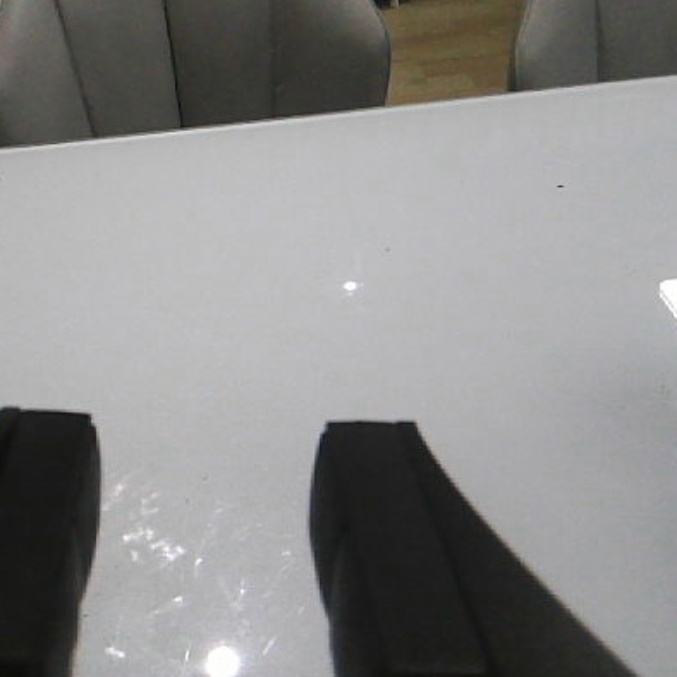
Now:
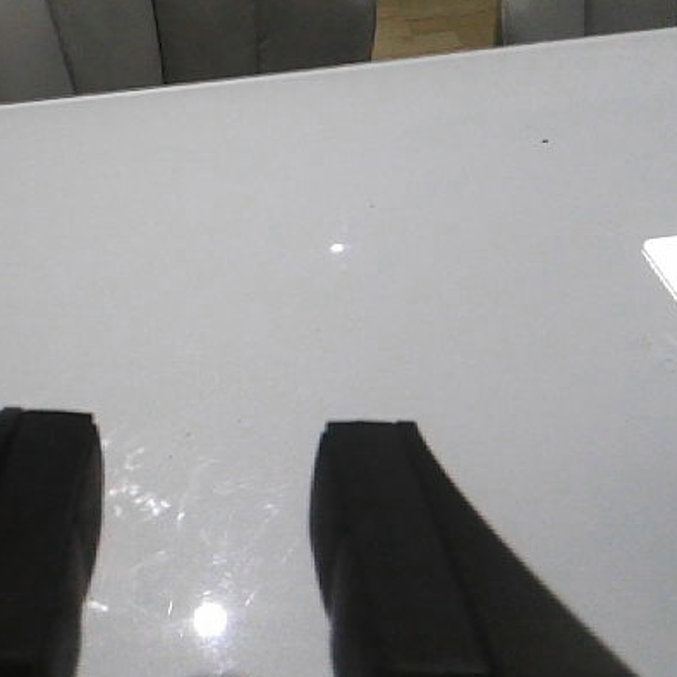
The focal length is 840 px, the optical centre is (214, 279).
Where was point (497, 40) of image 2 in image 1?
[510, 84]
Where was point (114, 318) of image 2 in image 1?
[131, 359]
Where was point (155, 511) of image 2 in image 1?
[171, 557]
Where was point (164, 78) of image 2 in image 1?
[181, 121]
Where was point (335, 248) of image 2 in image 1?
[349, 286]
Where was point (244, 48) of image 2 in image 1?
[260, 92]
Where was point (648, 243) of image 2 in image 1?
[665, 284]
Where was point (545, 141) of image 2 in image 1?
[560, 186]
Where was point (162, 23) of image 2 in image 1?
[179, 66]
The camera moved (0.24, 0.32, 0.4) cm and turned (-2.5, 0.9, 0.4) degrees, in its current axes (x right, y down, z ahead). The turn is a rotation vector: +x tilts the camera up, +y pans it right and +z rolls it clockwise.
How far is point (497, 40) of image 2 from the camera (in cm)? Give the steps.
Same point in image 1: (510, 84)
Lens distortion: small
Without the rotation = (510, 84) rotated by (2.5, -0.9, -0.4) degrees = (497, 44)
Parallax in y = 44 − 40 = 4 px, too small to triangulate
Estimated depth ≈ 90.3 cm
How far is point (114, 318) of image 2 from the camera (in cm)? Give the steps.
Same point in image 1: (131, 359)
Lens distortion: small
Without the rotation = (131, 359) rotated by (2.5, -0.9, -0.4) degrees = (118, 323)
Parallax in y = 323 − 318 = 5 px, too small to triangulate
Estimated depth ≈ 56.1 cm
